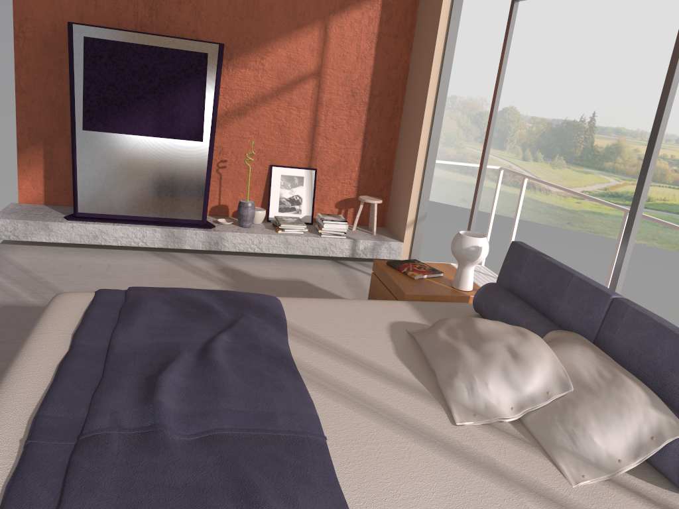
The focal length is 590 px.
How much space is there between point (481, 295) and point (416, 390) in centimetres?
97

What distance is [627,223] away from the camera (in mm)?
2963

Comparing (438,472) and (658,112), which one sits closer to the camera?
(438,472)

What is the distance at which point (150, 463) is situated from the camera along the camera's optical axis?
162 centimetres

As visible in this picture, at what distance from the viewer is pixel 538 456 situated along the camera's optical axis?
6.39 feet

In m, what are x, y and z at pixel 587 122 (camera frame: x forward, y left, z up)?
(20.06, -8.47, 4.49)

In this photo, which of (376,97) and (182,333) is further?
(376,97)

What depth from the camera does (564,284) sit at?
108 inches

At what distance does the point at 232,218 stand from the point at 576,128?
57.9 ft

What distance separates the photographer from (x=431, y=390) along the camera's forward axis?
229 cm

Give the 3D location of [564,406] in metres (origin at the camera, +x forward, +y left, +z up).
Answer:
(2.06, -0.79, -0.53)

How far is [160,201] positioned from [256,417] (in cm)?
357

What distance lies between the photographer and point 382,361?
8.13ft

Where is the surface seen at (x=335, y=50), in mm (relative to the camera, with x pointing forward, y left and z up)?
(5527, 34, 1923)

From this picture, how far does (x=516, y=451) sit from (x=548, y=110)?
2053cm

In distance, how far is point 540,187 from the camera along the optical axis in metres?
21.1

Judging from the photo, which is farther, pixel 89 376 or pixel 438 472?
pixel 89 376

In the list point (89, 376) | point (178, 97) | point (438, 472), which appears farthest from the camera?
point (178, 97)

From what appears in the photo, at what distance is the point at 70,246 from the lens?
16.9 feet

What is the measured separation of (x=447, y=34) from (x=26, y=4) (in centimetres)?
353

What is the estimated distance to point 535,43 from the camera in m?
20.3

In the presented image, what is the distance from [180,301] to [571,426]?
5.76 ft

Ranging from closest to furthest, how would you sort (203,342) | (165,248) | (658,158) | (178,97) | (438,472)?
1. (438,472)
2. (203,342)
3. (178,97)
4. (165,248)
5. (658,158)
